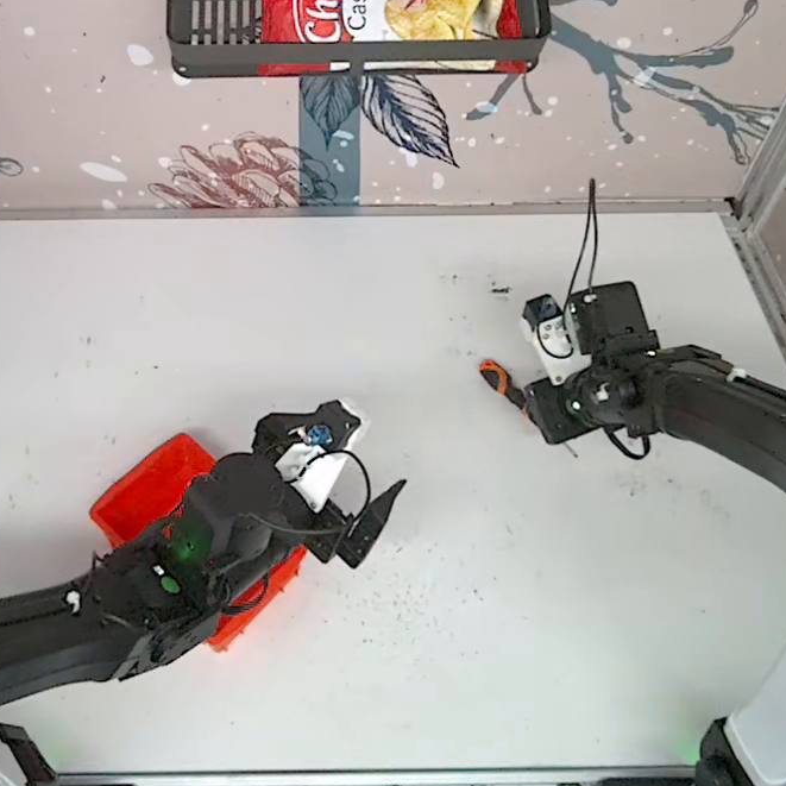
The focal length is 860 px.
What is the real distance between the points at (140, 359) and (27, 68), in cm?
39.6
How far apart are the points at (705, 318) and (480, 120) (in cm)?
38.9
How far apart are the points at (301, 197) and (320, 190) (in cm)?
3.1
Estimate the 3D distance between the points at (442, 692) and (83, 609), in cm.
42.7
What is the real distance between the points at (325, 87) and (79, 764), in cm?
81.9
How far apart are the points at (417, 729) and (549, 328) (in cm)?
40.9
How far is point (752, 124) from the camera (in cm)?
117.6
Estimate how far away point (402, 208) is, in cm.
126.9
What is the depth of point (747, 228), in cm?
126.9
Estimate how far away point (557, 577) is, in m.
0.90
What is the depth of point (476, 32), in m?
0.90
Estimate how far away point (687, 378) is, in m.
0.67
